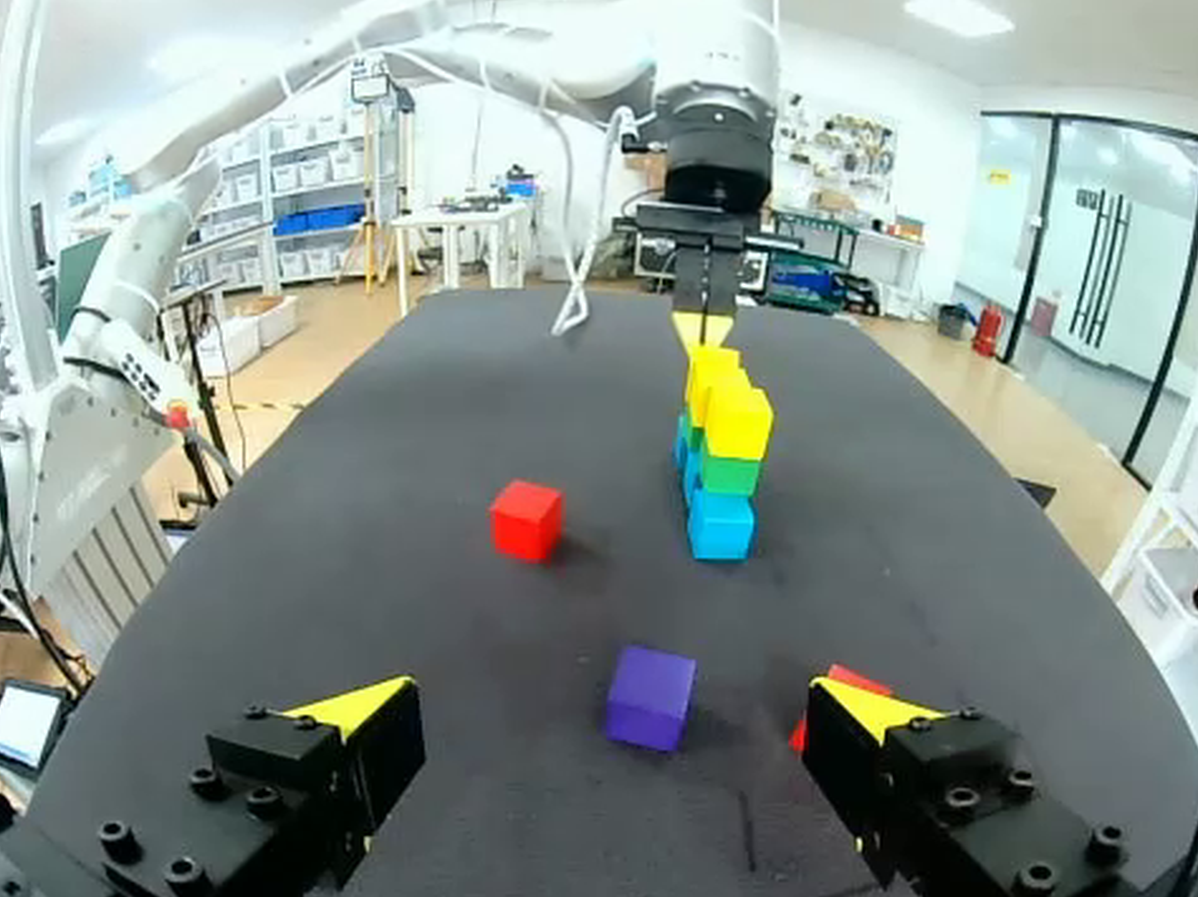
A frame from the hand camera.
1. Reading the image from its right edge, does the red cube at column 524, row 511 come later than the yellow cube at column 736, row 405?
yes
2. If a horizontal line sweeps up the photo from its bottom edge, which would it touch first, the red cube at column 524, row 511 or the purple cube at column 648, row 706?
the purple cube
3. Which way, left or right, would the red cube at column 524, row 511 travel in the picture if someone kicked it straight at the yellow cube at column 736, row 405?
right
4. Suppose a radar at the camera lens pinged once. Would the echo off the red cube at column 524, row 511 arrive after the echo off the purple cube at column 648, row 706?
yes
